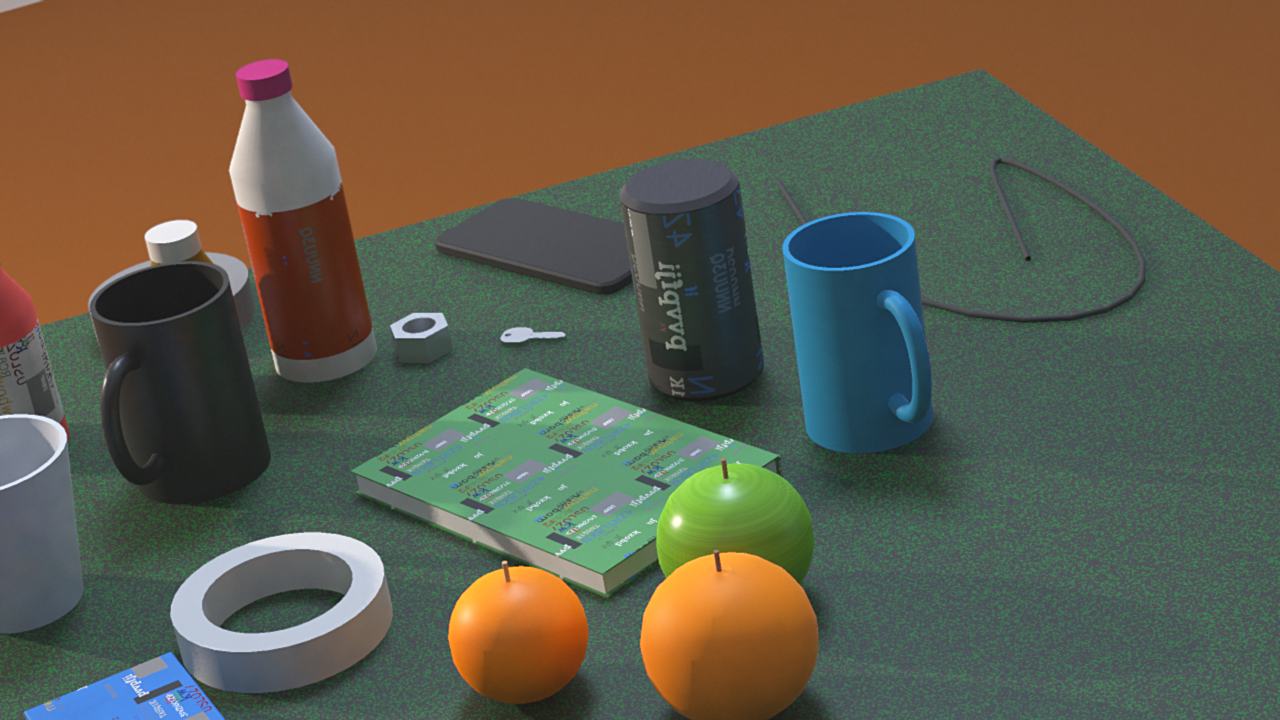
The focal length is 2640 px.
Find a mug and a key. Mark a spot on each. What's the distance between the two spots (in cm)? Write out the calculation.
Mug: at (859, 331), depth ~ 136.5 cm
Key: at (528, 337), depth ~ 156.7 cm
Gap across the image ~ 17.9 cm
Depth gap = 156.7 - 136.5 = 20.2 cm
Straight-line distance = sqrt(gap across the image**2 + depth gap**2) = sqrt(17.9**2 + 20.2**2) = 27.0 cm
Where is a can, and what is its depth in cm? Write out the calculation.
Position in the image: (692, 279)
Edges: (674, 160), (712, 399)
Span in the image = sqrt((712 - 674)**2 + (399 - 160)**2) = 242 px
Physical span ~ 13.4 cm
Depth = focal length * physical span / span in the image = 2640 * 13.4 / 242 = 146.2 cm
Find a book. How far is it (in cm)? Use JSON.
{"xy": [551, 477], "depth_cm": 139.4}
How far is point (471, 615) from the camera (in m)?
1.214
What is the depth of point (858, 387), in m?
1.380
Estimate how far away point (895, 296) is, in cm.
134.5
